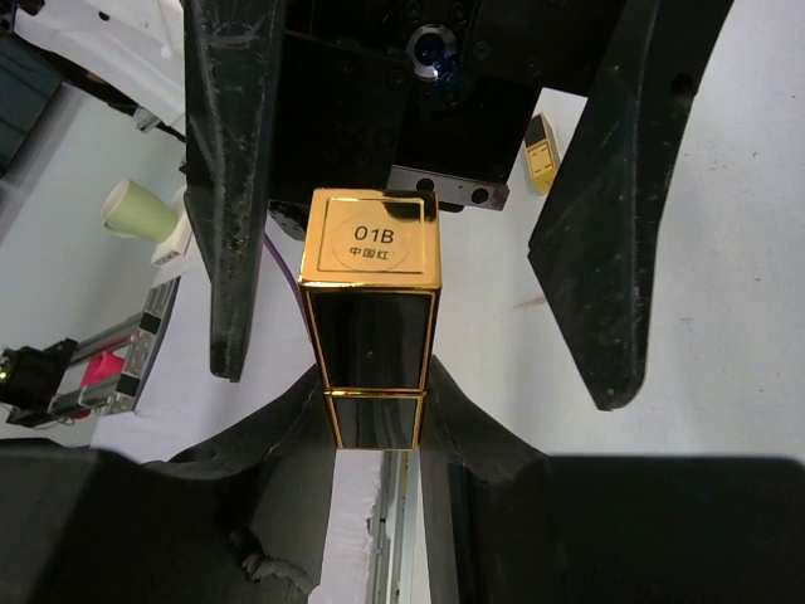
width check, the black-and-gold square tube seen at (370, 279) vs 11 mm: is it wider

Yes.

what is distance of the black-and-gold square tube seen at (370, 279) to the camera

Approximately 79 mm.

